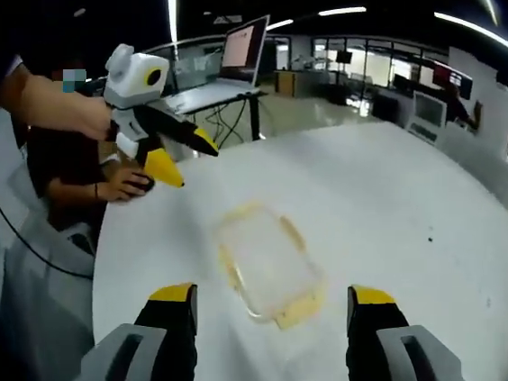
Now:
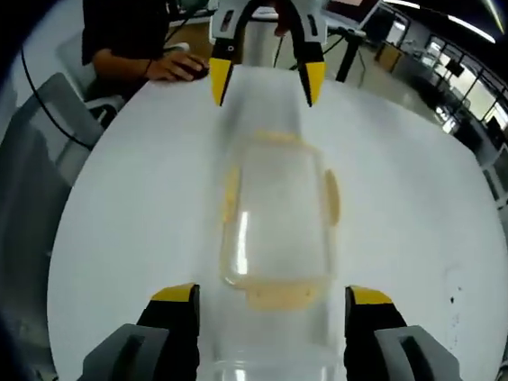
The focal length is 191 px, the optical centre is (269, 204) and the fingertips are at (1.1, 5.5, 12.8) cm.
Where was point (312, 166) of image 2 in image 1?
[270, 219]
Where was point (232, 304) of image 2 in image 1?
[271, 337]
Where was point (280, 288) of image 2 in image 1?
[294, 301]
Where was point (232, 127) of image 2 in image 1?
[199, 220]
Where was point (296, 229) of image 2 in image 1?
[281, 264]
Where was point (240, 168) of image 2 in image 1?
[223, 246]
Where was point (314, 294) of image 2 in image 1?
[319, 296]
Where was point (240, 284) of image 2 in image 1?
[266, 312]
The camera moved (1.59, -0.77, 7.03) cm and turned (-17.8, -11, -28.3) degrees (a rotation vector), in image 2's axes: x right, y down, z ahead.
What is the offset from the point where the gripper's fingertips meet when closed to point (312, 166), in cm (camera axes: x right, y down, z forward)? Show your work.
In image 1: (270, 219)
Lens distortion: small
Without the rotation = (270, 219) rotated by (17.8, 11, 28.3) degrees = (314, 169)
Disparity in y = 169 − 166 = 3 px, too small to triangulate
Estimated depth ≈ 23.0 cm
Right of the camera ≈ 5.3 cm
Down from the camera ≈ -4.7 cm
Offset = (right, down, depth) − fingertips = (5.3, -4.7, 23.0) − (1.1, 5.5, 12.8) = (4.2, -10.2, 10.2) cm
Between the fingers? no
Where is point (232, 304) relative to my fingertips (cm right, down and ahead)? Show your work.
In image 1: (271, 337)
Lens distortion: too large to triangulate
Estimated depth ≈ 14.6 cm
Right of the camera ≈ -3.1 cm
Down from the camera ≈ 8.7 cm
Offset = (right, down, depth) − fingertips = (-3.1, 8.7, 14.6) − (1.1, 5.5, 12.8) = (-4.2, 3.2, 1.8) cm
Between the fingers? no
